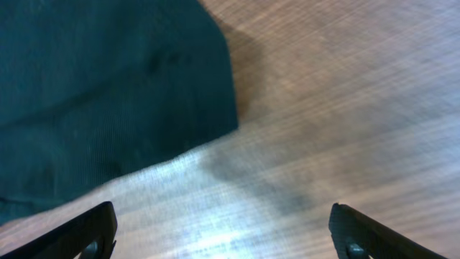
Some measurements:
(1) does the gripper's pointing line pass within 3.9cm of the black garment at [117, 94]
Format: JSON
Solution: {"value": false}
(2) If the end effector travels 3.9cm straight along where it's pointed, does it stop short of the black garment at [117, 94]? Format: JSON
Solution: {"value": true}
